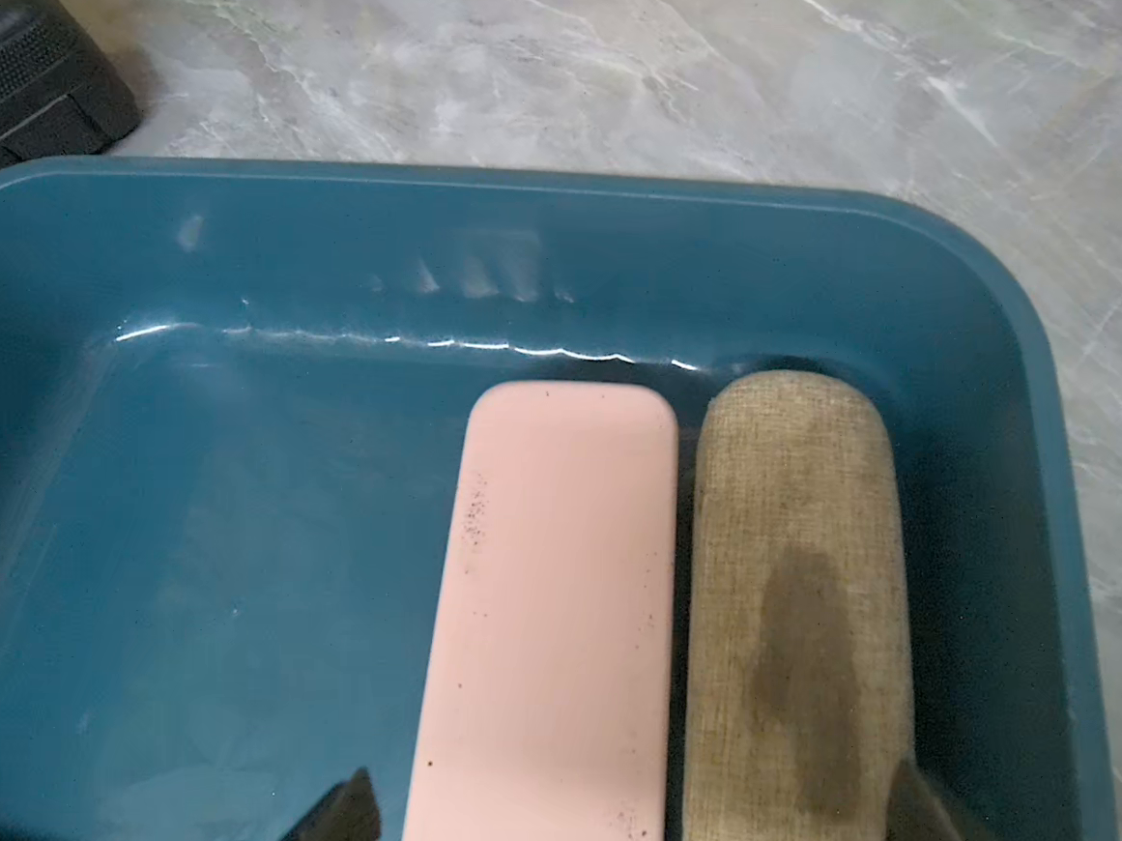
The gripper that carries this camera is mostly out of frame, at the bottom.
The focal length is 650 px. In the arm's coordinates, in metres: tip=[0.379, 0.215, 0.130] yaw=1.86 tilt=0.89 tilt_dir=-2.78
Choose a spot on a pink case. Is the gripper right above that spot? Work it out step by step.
Pink case: at (544, 673)
Going straight down, the gripper lands at: (646, 794)
Error right in the image ≈ -0.028 m
Error up in the image ≈ 0.028 m
Image right, in the arm's axes = (cos(yaw), sin(yaw)) = (cos(1.86), sin(1.86)) = (-0.285, 0.958)
Image up, in the arm's axes = (-sin(yaw), cos(yaw)) = (-0.958, -0.285)
Move = error right × image right + error up × image up = -0.028 × (-0.285, 0.958) + 0.028 × (-0.958, -0.285) = (-0.019, -0.035) m
New position = tip + move = (0.379, 0.215) + (-0.019, -0.035) = (0.360, 0.180) m
Distance to move = √((-0.019)² + (-0.035)²) = 0.040 m
Lined up (within 0.02 m)? 0.040 ≥ 0.02, so no
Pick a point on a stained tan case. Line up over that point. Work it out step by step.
Stained tan case: at (793, 673)
Going straight down, the gripper lands at: (646, 794)
Error right in the image ≈ 0.041 m
Error up in the image ≈ 0.028 m
Image right, in the arm's axes = (cos(yaw), sin(yaw)) = (cos(1.86), sin(1.86)) = (-0.285, 0.958)
Image up, in the arm's axes = (-sin(yaw), cos(yaw)) = (-0.958, -0.285)
Move = error right × image right + error up × image up = 0.041 × (-0.285, 0.958) + 0.028 × (-0.958, -0.285) = (-0.039, 0.031) m
New position = tip + move = (0.379, 0.215) + (-0.039, 0.031) = (0.340, 0.246) m
Distance to move = √((-0.039)² + 0.031²) = 0.050 m
Lined up before moving (within 0.02 m)? 0.050 ≥ 0.02, so no
